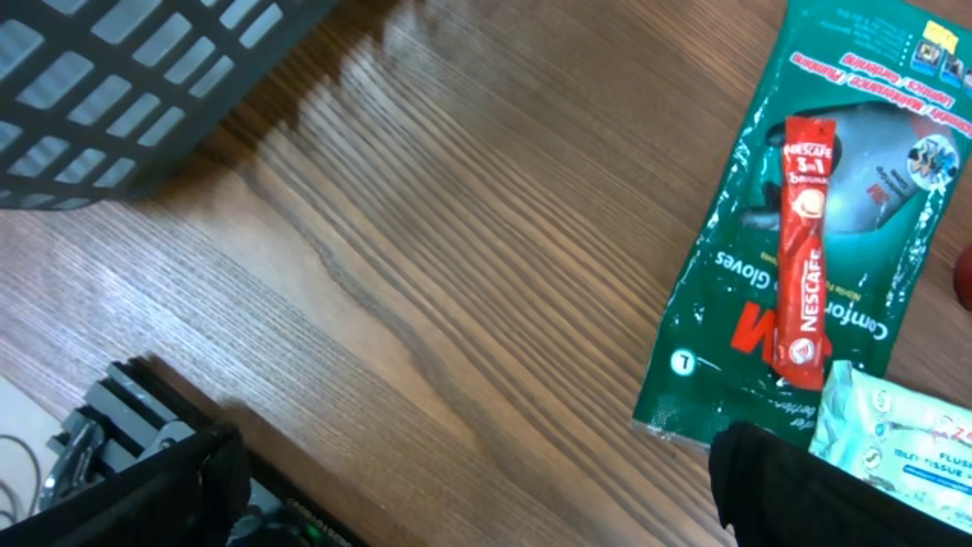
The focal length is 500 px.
Tell me the distance from the viewpoint to the packet located at <869, 66>. Reply in plain English. The depth of the packet located at <869, 66> is 11.3 in.
Please report the left/right offset of the red coffee stick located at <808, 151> from the gripper. Reply in plain English. The left/right displacement of the red coffee stick relative to the tool tip is 7.3 in to the right.
Which side of the fingers is the packet located at <869, 66> on, and how far over? Reply in plain English. With respect to the gripper tips, the lateral displacement of the packet located at <869, 66> is 8.8 in to the right.
tcp to the red coffee stick along the approach axis, how far
Reply in plain English. Along the gripper's pointing direction, the red coffee stick lies ahead of the fingertips by 8.4 in.
